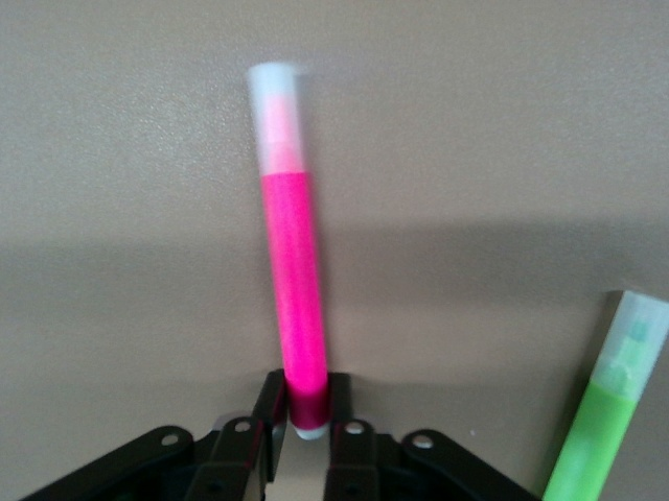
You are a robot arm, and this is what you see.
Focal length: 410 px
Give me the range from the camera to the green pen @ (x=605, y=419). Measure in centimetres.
~13.9 cm
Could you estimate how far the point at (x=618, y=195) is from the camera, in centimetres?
~13.7 cm
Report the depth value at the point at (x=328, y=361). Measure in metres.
~0.154 m
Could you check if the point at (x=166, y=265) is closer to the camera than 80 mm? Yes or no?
No
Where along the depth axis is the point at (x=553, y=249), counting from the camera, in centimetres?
~14.1 cm
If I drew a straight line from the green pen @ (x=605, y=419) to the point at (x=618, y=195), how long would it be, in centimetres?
~7.8 cm
